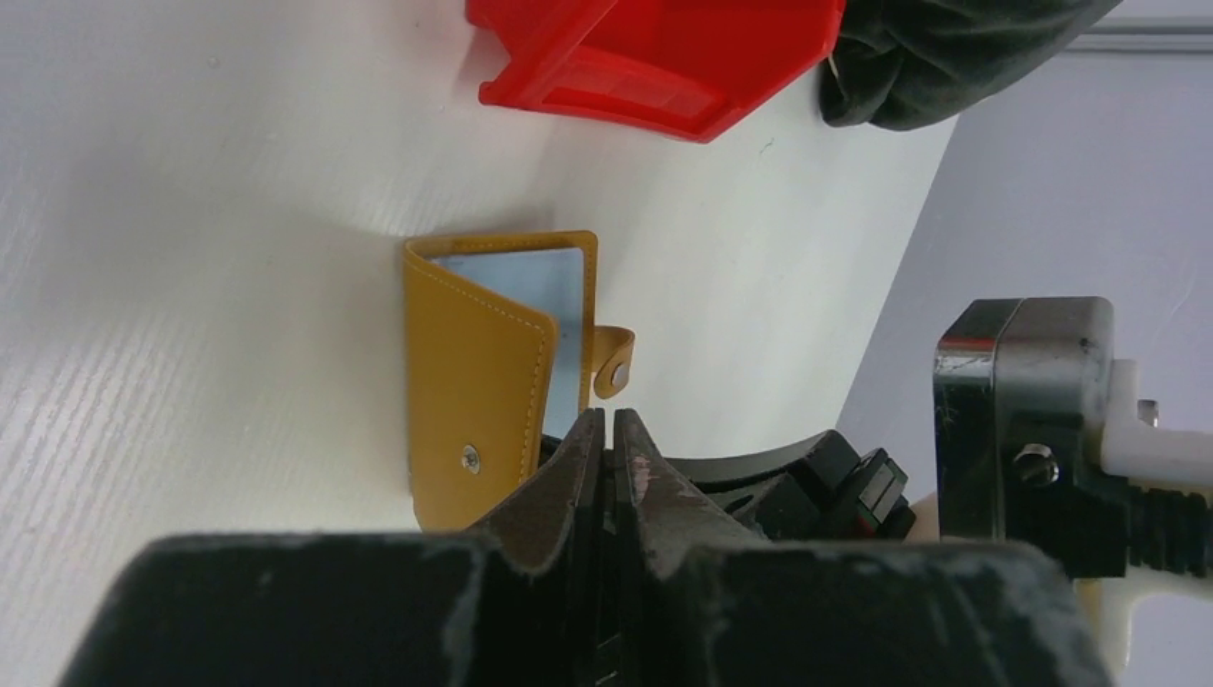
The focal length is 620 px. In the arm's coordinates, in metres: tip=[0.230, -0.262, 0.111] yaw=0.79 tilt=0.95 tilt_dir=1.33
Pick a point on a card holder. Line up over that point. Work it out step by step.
Card holder: pixel (511, 357)
Spot straight below the gripper: (509, 378)
Gap right in the picture ≈ 0.000 m
Gap up in the picture ≈ 0.007 m
Picture right, in the arm's axes = (cos(yaw), sin(yaw)) = (cos(0.79), sin(0.79)) = (0.704, 0.710)
Picture up, in the arm's axes = (-sin(yaw), cos(yaw)) = (-0.710, 0.704)
Move = gap right · picture right + gap up · picture up = 0.000 · (0.704, 0.710) + 0.007 · (-0.710, 0.704) = (-0.005, 0.005) m
Target = tip + move = (0.230, -0.262) + (-0.005, 0.005) = (0.225, -0.257) m
Length of the move = √((-0.005)² + 0.005²) = 0.007 m
Already lined up (within 0.02 m)? 0.007 < 0.02, so yes
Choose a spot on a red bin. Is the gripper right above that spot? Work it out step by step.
Red bin: pixel (680, 79)
Spot straight below the gripper: (509, 378)
Gap right in the picture ≈ 0.101 m
Gap up in the picture ≈ 0.071 m
Picture right, in the arm's axes = (cos(yaw), sin(yaw)) = (cos(0.79), sin(0.79)) = (0.704, 0.710)
Picture up, in the arm's axes = (-sin(yaw), cos(yaw)) = (-0.710, 0.704)
Move = gap right · picture right + gap up · picture up = 0.101 · (0.704, 0.710) + 0.071 · (-0.710, 0.704) = (0.021, 0.122) m
Target = tip + move = (0.230, -0.262) + (0.021, 0.122) = (0.251, -0.140) m
Length of the move = √(0.021² + 0.122²) = 0.124 m
Lined up (within 0.02 m)? 0.124 ≥ 0.02, so no
